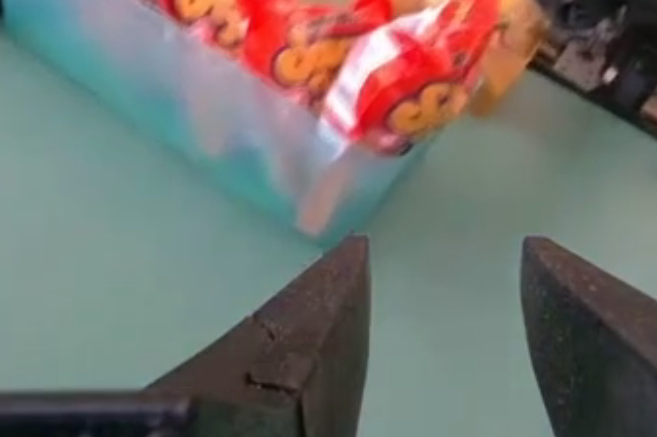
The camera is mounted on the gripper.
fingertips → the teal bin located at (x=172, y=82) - 256 millimeters
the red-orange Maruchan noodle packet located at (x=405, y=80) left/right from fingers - left 4 millimeters
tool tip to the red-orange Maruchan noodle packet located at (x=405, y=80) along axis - 178 millimeters
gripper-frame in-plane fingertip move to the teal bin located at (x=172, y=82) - left 124 millimeters / down 21 millimeters
